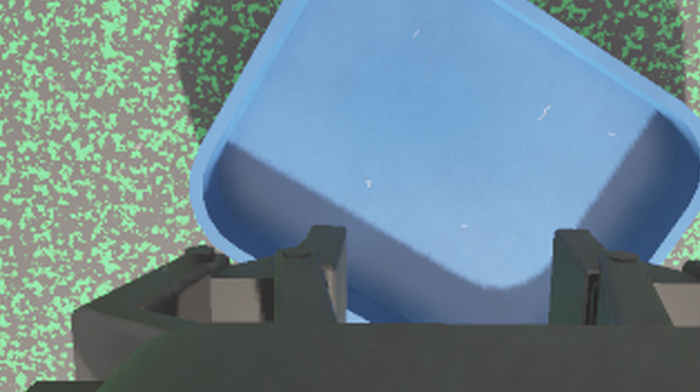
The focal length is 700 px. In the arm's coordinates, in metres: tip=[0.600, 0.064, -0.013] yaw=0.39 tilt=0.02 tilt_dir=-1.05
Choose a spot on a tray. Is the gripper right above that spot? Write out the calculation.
Tray: at (440, 136)
Spot straight below the gripper: (429, 186)
Gap right in the image ≈ 0.003 m
Gap up in the image ≈ 0.015 m
Image right, in the arm's axes = (cos(yaw), sin(yaw)) = (cos(0.39), sin(0.39)) = (0.925, 0.380)
Image up, in the arm's axes = (-sin(yaw), cos(yaw)) = (-0.380, 0.925)
Move = gap right · image right + gap up · image up = 0.003 · (0.925, 0.380) + 0.015 · (-0.380, 0.925) = (-0.003, 0.015) m
Target = tip + move = (0.600, 0.064) + (-0.003, 0.015) = (0.597, 0.079) m
Distance to move = √((-0.003)² + 0.015²) = 0.015 m
Lined up (within 0.02 m)? 0.015 < 0.02, so yes
